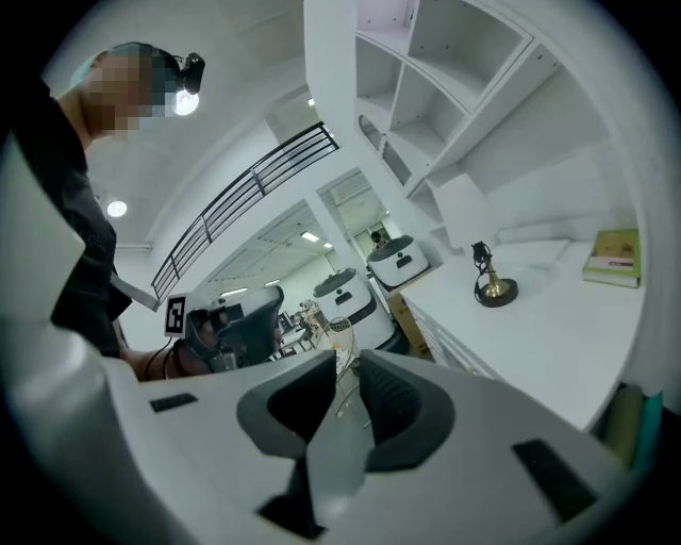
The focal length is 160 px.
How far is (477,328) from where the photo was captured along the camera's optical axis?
0.345 meters

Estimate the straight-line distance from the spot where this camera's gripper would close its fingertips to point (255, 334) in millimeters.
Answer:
160

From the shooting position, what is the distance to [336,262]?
487.0cm

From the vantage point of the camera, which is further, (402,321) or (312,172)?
(312,172)

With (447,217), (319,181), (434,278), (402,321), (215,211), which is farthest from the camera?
(215,211)

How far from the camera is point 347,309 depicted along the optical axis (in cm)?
150.0

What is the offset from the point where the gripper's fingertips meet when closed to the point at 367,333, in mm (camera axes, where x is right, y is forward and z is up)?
(250, 1390, -559)

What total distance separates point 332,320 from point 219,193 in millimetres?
3676

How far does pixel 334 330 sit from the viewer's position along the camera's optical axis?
1.516 meters

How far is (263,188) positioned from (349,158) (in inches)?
66.01

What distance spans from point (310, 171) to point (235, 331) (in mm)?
2842

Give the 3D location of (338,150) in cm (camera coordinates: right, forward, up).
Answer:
(-6.4, 233.5, 202.5)

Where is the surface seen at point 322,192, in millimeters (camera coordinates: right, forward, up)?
(-344, 2619, 1371)

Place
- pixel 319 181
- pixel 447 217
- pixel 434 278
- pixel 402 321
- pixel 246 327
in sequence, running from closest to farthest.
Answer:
pixel 246 327, pixel 447 217, pixel 434 278, pixel 402 321, pixel 319 181

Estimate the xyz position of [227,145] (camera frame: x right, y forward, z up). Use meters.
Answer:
(-2.769, 2.764, 3.016)

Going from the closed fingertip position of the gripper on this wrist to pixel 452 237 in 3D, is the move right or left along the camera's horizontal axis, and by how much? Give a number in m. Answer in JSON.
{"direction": "right", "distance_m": 0.320}

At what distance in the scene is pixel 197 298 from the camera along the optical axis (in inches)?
136.73

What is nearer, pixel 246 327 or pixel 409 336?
pixel 246 327

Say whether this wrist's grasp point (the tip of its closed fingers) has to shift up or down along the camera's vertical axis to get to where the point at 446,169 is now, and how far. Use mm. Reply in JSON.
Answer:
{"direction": "up", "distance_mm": 562}

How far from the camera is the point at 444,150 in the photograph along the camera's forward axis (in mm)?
451

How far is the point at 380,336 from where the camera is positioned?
59.30 inches

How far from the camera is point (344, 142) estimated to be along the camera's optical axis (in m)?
2.102

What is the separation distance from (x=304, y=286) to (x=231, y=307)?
4.895 m

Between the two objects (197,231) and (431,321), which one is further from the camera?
(197,231)

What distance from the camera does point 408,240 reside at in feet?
5.078

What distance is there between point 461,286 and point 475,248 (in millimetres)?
264

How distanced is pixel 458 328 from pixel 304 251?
15.181 feet
